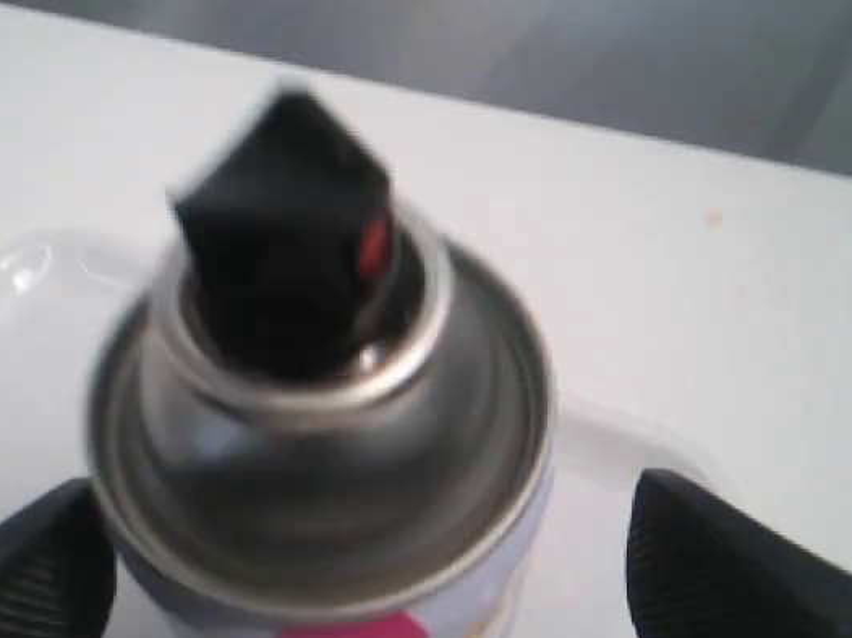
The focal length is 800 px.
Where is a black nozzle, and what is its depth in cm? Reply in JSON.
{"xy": [292, 290], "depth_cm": 7.7}
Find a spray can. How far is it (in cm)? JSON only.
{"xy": [321, 400], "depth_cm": 8.1}
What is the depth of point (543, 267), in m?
0.283
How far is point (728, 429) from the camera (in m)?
0.242
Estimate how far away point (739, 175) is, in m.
0.308
